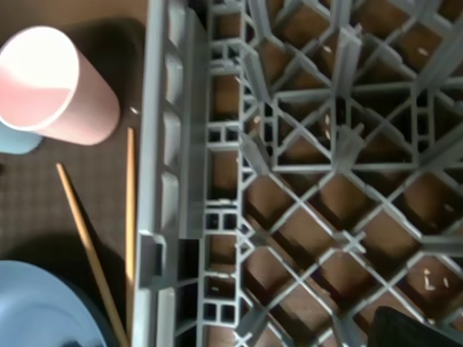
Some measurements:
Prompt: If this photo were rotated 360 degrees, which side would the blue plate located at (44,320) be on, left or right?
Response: Left.

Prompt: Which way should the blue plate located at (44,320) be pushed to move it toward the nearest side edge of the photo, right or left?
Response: Left.

